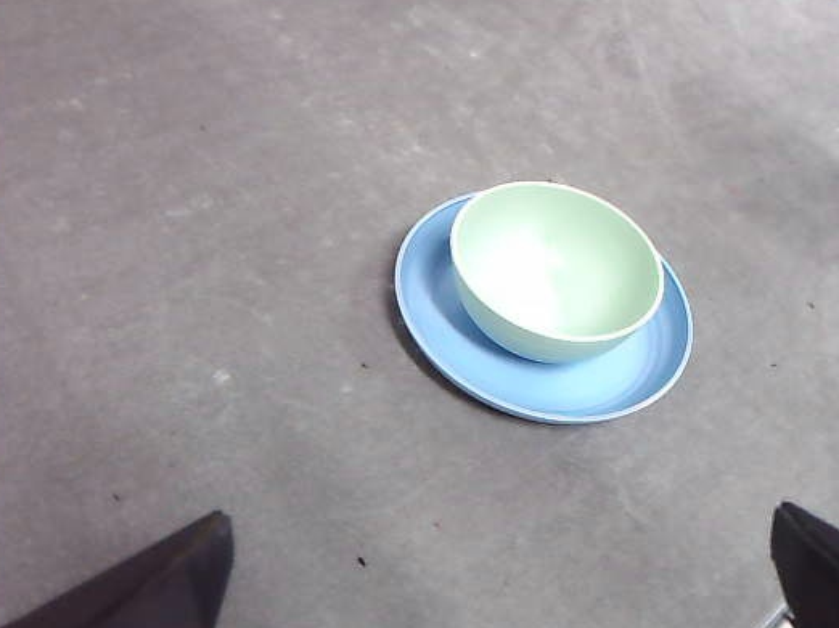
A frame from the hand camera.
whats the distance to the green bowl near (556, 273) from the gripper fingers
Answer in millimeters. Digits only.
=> 409
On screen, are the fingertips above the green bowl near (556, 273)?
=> no
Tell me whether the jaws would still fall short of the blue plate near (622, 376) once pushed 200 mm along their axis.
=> yes
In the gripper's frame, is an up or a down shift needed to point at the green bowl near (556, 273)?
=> down
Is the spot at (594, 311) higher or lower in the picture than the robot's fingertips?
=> higher
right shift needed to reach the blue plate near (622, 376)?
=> yes
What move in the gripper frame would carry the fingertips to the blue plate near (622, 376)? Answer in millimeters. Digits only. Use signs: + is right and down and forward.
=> [74, 108, 330]
